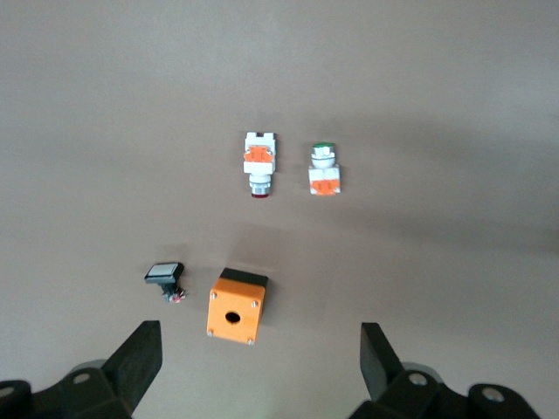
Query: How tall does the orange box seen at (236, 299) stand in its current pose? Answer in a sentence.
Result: As it sits, the orange box seen at (236, 299) is 63 millimeters tall.
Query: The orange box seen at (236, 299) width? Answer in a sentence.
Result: The estimated width of the orange box seen at (236, 299) is 74 millimeters.
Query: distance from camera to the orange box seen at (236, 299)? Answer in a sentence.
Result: From the look of it, the orange box seen at (236, 299) is 461 millimeters from the camera.
